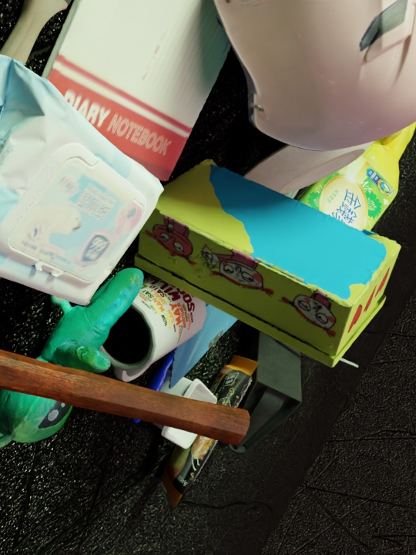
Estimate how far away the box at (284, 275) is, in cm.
66.1
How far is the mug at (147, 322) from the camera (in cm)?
68.8
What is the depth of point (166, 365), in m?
0.853
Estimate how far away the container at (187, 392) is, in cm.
91.8
